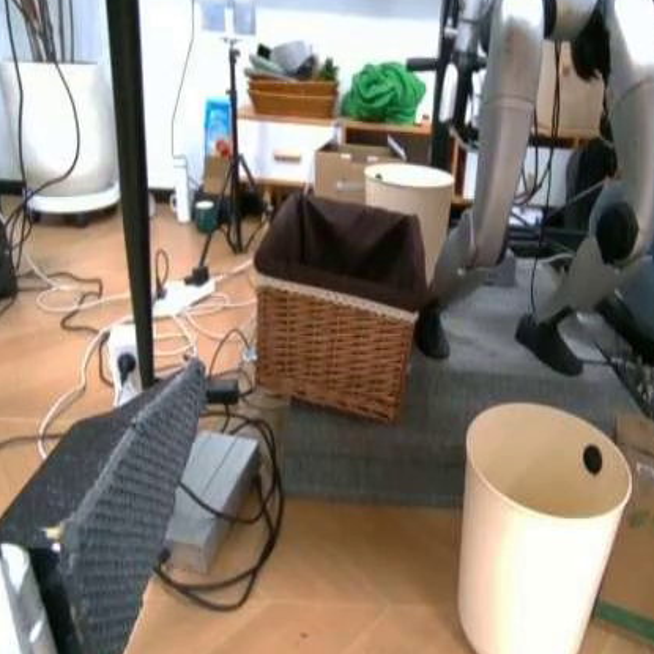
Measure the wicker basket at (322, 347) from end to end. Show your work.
Physical size ≈ 29.4 cm
Edge pixels: (258, 332), (406, 367)
Apparent size = √((406 − 258)² + (367 − 332)²) = 152 px
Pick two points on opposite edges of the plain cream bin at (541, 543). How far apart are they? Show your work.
Physical size ≈ 19.6 cm
Edge pixels: (462, 539), (610, 547)
Apparent size = √((610 − 462)² + (547 − 539)²) = 148 px
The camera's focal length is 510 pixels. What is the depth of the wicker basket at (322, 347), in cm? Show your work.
Distance from the camera = focal length × physical size / apparent size = 510 × 29.4 / 152 = 98.6 cm
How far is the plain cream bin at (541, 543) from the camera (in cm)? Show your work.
Distance from the camera = focal length × physical size / apparent size = 510 × 19.6 / 148 = 67.5 cm
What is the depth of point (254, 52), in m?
2.25
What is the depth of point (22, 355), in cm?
139.4
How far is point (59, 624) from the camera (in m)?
0.07
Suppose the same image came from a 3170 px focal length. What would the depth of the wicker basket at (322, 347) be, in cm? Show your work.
Distance from the camera = focal length × physical size / apparent size = 3170 × 29.4 / 152 = 613.1 cm
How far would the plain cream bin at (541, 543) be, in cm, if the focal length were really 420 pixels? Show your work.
Distance from the camera = focal length × physical size / apparent size = 420 × 19.6 / 148 = 55.6 cm
